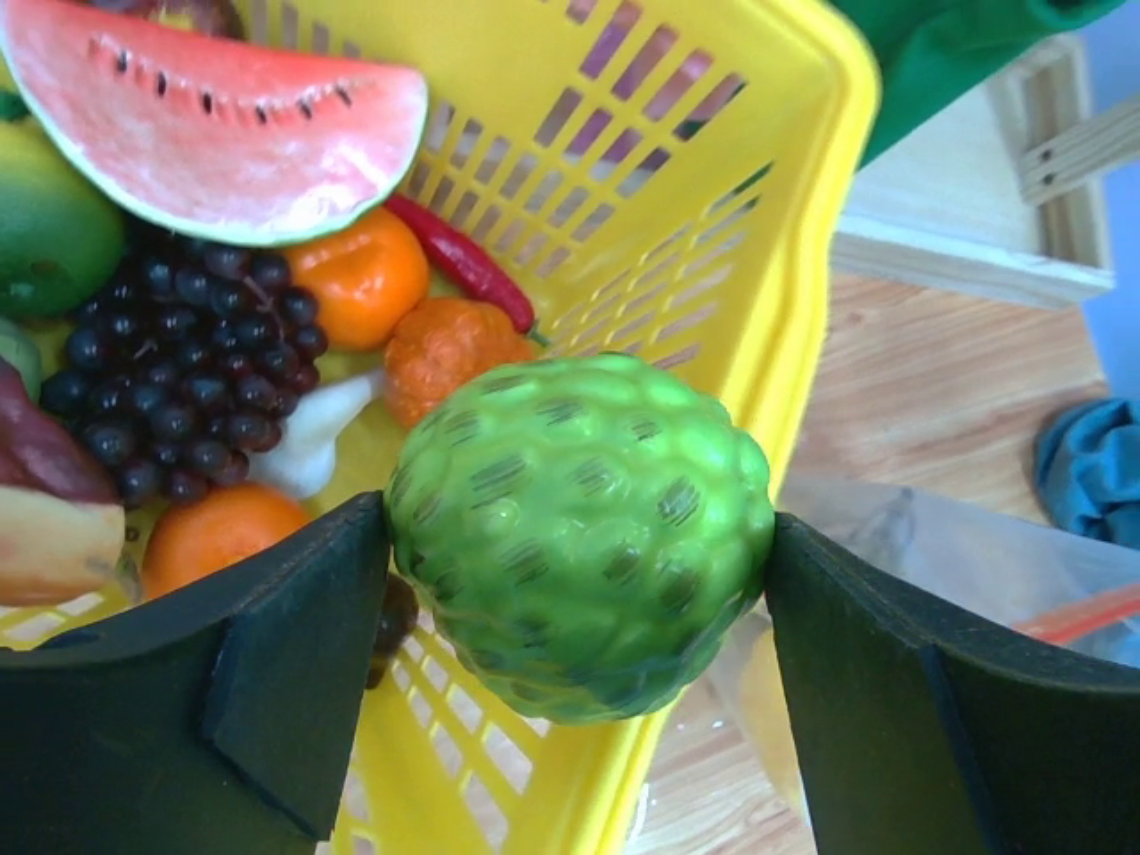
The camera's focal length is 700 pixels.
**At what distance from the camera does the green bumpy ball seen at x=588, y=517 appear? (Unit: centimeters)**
Maybe 11.4 cm.

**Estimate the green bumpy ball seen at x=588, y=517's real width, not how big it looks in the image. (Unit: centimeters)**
My estimate is 6.9 cm.

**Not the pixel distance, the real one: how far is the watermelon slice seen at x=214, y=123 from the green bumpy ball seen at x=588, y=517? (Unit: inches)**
9.8 in or so.

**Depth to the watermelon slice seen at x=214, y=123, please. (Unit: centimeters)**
26.8 cm.

